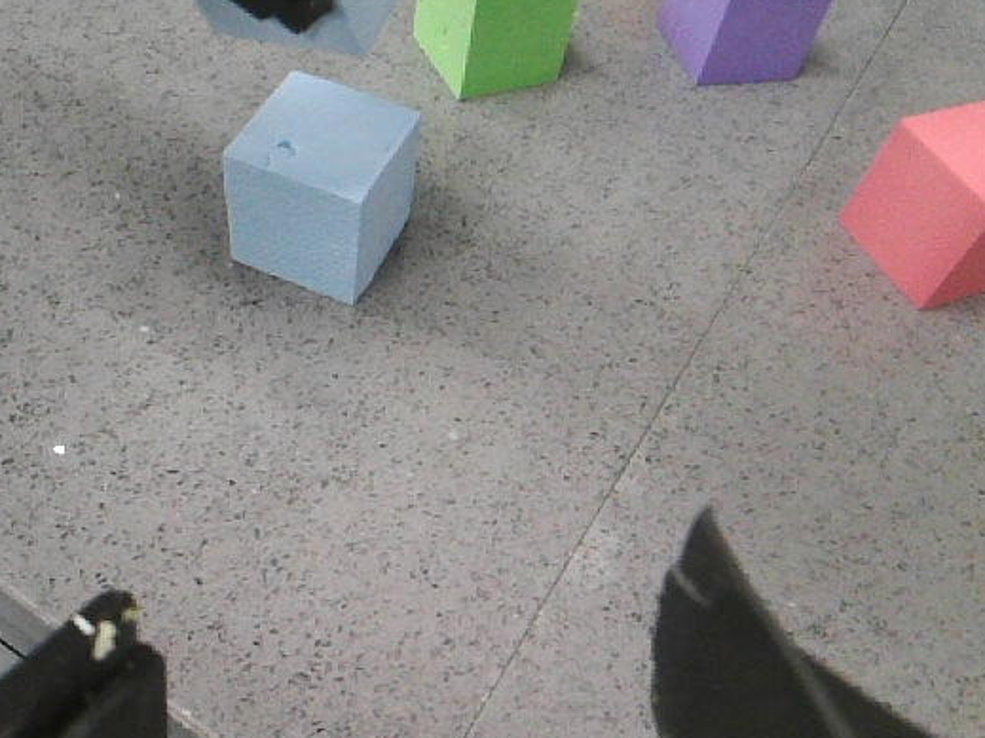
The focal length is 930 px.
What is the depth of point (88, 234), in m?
0.413
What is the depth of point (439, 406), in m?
0.373
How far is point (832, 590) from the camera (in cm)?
33.9
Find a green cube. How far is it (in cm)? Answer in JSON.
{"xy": [492, 19], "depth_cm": 45.6}
